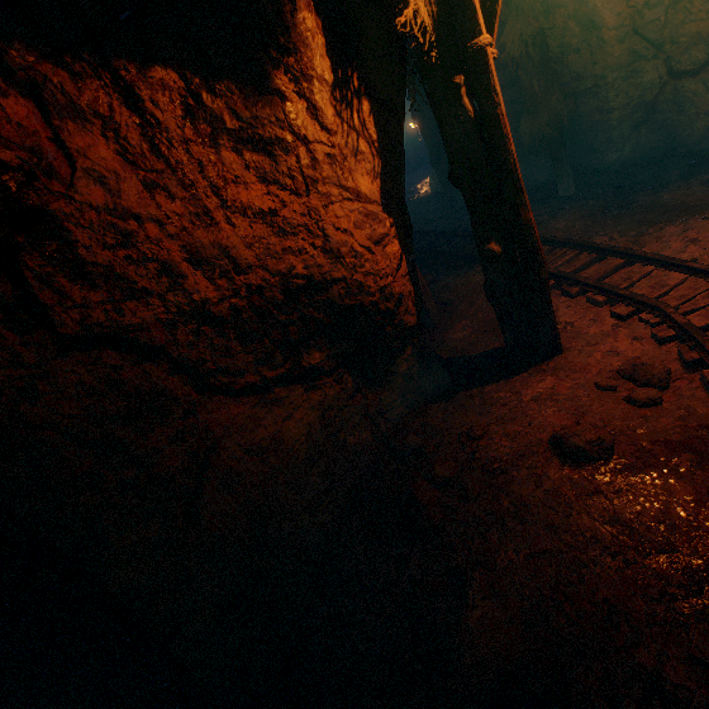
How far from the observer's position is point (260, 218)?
275 cm

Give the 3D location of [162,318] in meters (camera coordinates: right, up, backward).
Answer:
(-1.18, 0.23, -2.56)

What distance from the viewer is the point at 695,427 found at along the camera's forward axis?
9.96 ft

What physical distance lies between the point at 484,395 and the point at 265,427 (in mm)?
2414

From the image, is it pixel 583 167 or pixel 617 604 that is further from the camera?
pixel 583 167

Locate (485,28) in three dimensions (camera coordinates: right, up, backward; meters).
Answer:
(0.99, 2.46, -2.94)

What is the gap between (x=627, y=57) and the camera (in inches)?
236

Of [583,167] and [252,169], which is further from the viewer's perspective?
[583,167]

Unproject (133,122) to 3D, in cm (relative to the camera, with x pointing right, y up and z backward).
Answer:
(-121, 129, -224)

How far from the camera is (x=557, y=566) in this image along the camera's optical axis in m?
2.75

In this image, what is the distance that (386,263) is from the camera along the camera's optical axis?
3502 millimetres

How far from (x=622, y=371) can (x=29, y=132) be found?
182 inches

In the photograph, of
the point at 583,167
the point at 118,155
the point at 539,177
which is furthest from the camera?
the point at 539,177

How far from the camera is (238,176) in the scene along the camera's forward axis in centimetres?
262

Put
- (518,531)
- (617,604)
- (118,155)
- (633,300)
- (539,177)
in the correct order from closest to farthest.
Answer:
1. (118,155)
2. (617,604)
3. (518,531)
4. (633,300)
5. (539,177)

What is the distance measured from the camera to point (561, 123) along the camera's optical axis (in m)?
6.89

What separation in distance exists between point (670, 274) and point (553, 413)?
2.34 meters

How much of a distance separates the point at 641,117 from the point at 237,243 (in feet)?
25.2

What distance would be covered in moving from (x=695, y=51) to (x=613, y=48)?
1.08 metres

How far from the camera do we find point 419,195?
11.6m

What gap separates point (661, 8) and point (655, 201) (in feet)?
8.64

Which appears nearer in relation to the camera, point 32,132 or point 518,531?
point 32,132

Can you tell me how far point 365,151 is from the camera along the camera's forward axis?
10.4 ft
